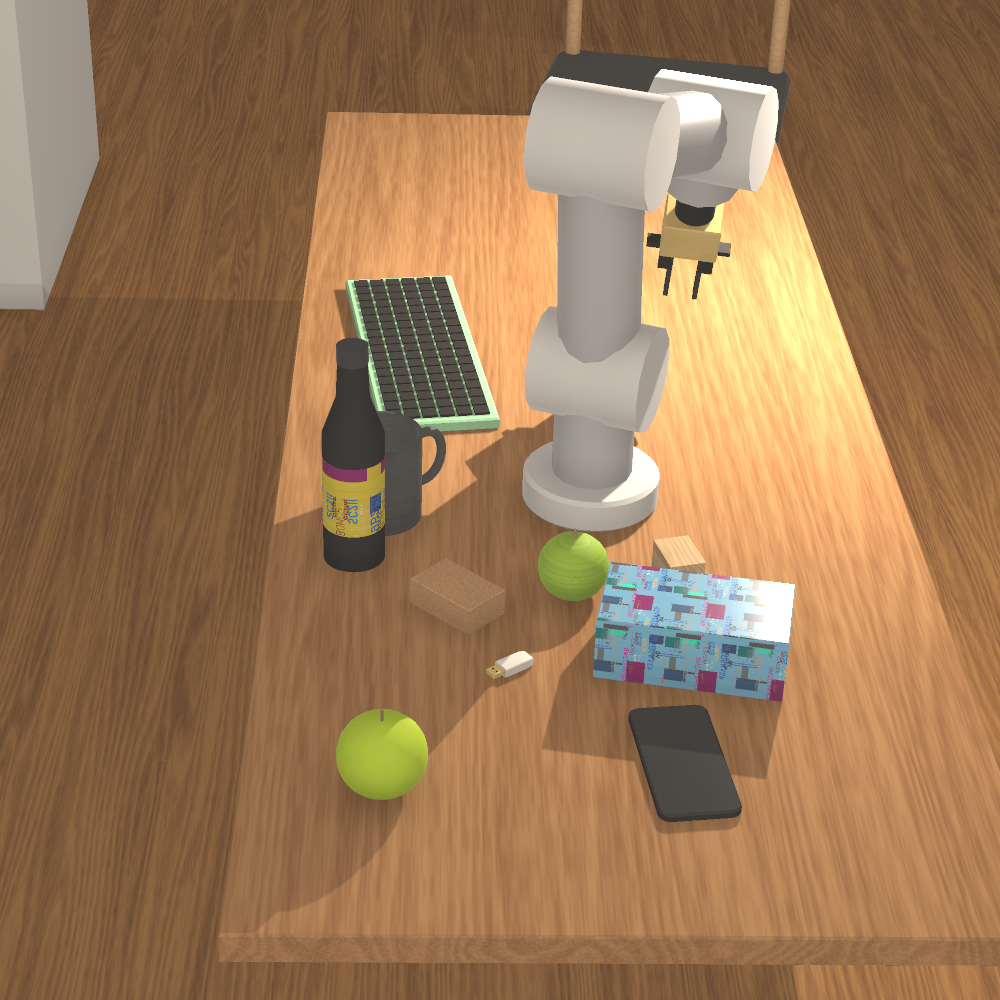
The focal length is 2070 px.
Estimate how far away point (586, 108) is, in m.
1.856
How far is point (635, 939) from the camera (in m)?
1.588
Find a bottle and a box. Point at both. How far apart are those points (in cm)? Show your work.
Bottle: pixel (353, 467), depth ≈ 193.8 cm
Box: pixel (457, 596), depth ≈ 192.1 cm
Difference in the image plane ≈ 15.5 cm
Depth difference = 193.8 - 192.1 = 1.7 cm
Total distance = √(difference in the image plane² + depth difference²) = √(15.5² + 1.7²) = 15.6 cm
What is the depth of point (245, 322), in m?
3.909
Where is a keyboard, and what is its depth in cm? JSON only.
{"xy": [421, 352], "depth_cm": 236.0}
